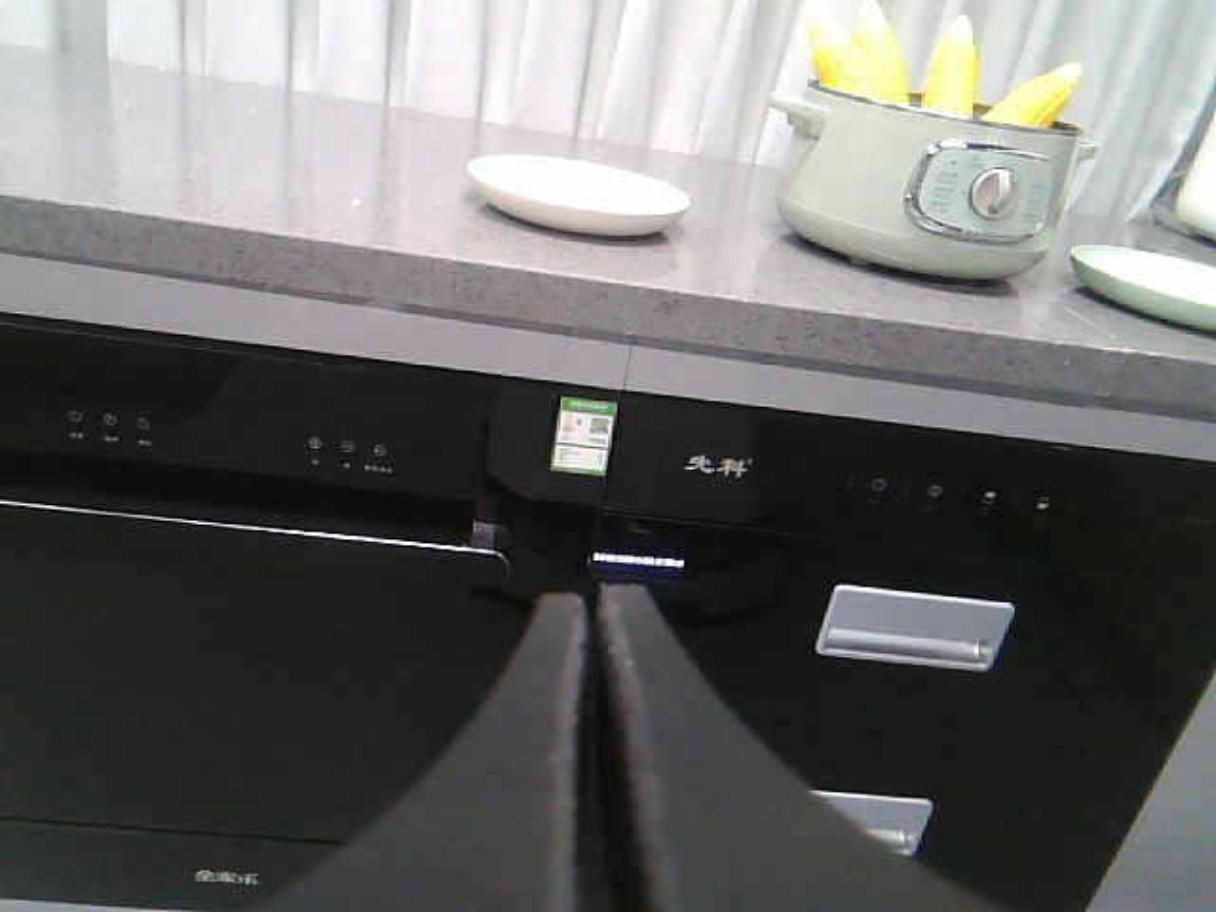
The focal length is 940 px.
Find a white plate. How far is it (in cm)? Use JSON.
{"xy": [1180, 276], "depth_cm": 91.2}
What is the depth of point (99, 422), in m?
0.71
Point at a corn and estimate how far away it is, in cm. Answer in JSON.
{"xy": [1040, 99], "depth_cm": 83.4}
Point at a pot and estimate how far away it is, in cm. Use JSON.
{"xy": [893, 185], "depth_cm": 75.9}
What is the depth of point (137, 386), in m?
0.70
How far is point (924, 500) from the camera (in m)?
0.78
